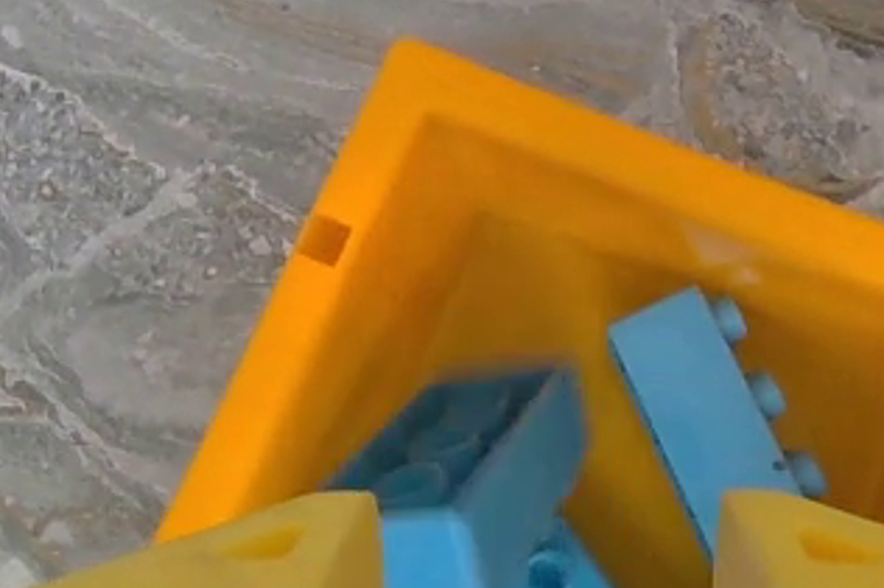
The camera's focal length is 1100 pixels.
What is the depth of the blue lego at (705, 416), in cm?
20.8
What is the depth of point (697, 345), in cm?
20.3
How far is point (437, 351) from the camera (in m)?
0.236
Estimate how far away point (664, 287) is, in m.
0.223
